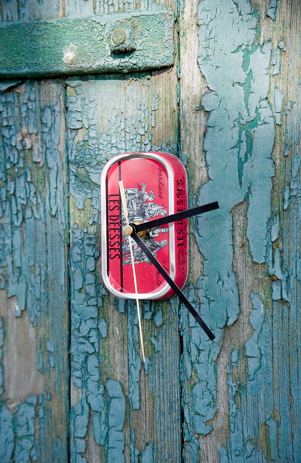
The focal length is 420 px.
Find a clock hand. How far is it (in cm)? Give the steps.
Pixel: (132, 262)
Edge pixels: (121, 180), (145, 360)
Size in pixels = √((145 − 121)² + (360 − 180)²) = 182 px
True size ≈ 12.8 cm
Depth = focal length × true size / size in pixels = 420 × 12.8 / 182 = 29.5 cm
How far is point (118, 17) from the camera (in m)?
0.32
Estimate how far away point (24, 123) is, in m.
0.34
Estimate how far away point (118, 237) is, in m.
0.31
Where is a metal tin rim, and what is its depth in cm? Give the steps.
Pixel: (171, 227)
Edge pixels: (138, 153), (139, 298)
Size in pixels = √((139 − 138)² + (298 − 153)²) = 145 px
True size ≈ 10.3 cm
Depth = focal length × true size / size in pixels = 420 × 10.3 / 145 = 29.8 cm
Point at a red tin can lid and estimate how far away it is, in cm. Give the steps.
Pixel: (143, 205)
Edge pixels: (142, 299), (146, 153)
Size in pixels = √((146 − 142)² + (299 − 153)²) = 146 px
True size ≈ 10.5 cm
Depth = focal length × true size / size in pixels = 420 × 10.5 / 146 = 30.2 cm
